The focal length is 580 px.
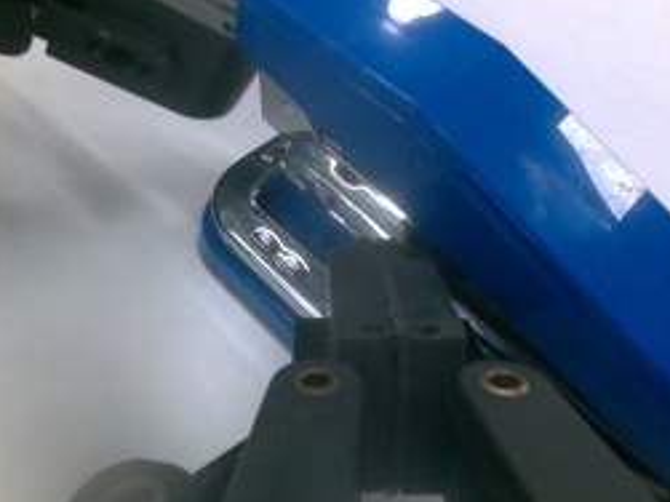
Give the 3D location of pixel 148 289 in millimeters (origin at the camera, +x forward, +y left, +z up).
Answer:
(129, 42, -9)

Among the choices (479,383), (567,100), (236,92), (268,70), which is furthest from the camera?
(567,100)

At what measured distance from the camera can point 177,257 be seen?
0.442ft

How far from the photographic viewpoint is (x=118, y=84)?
0.376ft

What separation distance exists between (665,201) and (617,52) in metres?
0.06

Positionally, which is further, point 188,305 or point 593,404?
point 188,305

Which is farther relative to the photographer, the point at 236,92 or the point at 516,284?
the point at 236,92

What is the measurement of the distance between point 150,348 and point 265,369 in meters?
0.03

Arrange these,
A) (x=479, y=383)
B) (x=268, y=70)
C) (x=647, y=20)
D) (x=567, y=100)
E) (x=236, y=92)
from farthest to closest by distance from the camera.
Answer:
(x=647, y=20), (x=567, y=100), (x=236, y=92), (x=268, y=70), (x=479, y=383)

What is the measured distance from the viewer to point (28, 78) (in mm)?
173

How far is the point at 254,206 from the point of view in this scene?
0.401ft

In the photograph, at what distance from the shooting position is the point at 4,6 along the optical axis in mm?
95

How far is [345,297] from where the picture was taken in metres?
0.08

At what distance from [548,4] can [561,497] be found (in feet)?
0.64

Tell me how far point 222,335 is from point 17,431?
0.04 m

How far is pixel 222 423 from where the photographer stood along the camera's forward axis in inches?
4.41

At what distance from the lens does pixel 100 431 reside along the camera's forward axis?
0.11 metres

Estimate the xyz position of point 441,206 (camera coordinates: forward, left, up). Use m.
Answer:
(0.087, -0.016, 0.007)

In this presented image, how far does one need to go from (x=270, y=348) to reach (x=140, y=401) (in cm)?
2.8

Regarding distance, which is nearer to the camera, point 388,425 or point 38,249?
point 388,425

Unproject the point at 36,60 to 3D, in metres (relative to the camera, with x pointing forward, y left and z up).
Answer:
(0.178, 0.093, 0.060)

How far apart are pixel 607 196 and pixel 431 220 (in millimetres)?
25

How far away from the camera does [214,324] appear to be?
0.12 m
